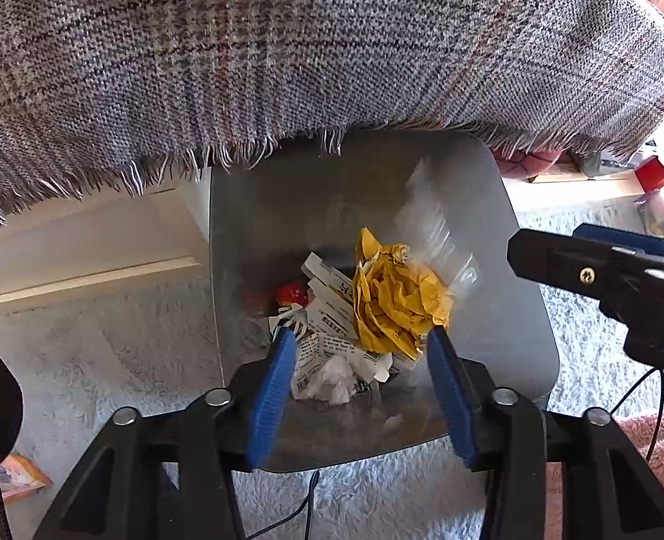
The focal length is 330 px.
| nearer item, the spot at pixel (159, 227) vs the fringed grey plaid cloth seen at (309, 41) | The fringed grey plaid cloth seen at (309, 41) |
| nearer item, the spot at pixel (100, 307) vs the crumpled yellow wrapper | The crumpled yellow wrapper |
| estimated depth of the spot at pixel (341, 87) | 5.6 inches |
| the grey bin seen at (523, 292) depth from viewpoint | 7.0 inches |
